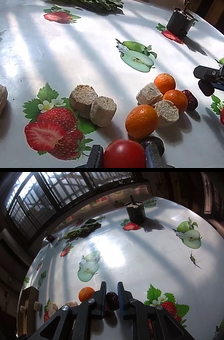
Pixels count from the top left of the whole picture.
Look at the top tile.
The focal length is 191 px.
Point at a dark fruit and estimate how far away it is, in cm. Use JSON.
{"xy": [190, 100], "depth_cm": 25.2}
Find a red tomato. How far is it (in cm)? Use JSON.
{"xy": [124, 163], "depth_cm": 11.0}
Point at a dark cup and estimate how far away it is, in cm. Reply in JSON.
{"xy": [180, 21], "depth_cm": 42.6}
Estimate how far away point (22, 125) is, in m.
0.166
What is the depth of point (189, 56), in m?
0.389
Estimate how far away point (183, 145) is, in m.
0.216
